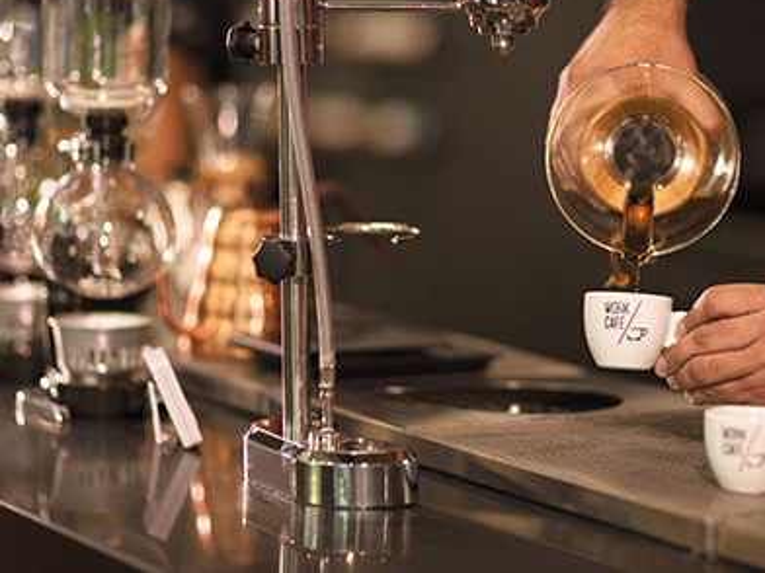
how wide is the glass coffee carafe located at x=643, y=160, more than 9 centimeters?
Yes
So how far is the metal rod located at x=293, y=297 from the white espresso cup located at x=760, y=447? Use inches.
13.3 inches
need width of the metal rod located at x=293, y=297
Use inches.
0.6 inches
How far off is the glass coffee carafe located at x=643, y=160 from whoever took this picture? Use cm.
188.1 centimeters
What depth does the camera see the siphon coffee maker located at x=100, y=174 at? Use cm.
202.4 centimeters
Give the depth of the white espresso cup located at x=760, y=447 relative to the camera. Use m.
1.646 meters
